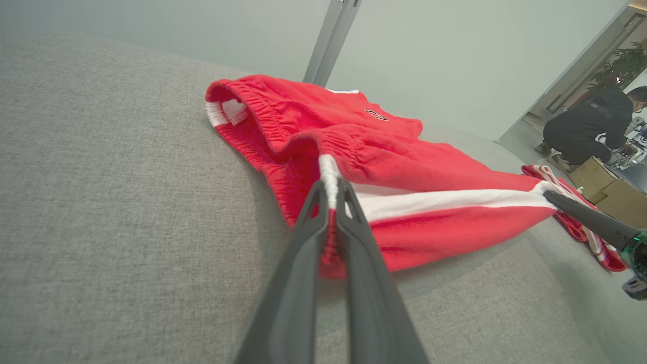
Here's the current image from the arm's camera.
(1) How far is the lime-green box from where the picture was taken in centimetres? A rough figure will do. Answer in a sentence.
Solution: I can't spot any lime-green box.
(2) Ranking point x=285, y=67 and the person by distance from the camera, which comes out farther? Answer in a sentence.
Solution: The person is more distant.
